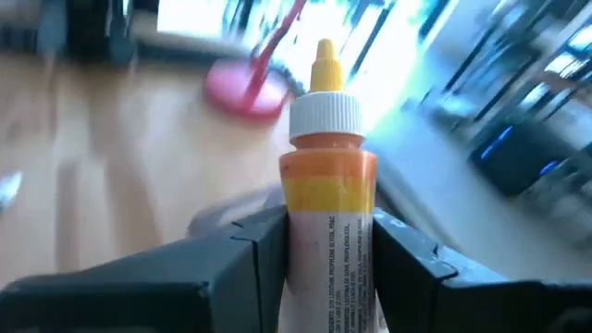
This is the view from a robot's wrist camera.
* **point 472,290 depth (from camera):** 1.9 inches.
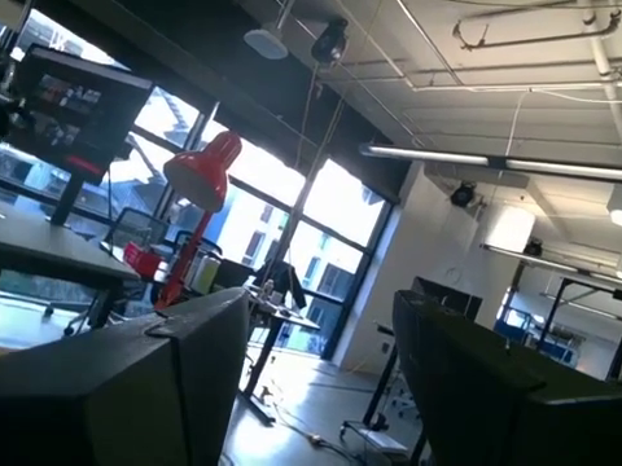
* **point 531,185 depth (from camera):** 192.4 inches.
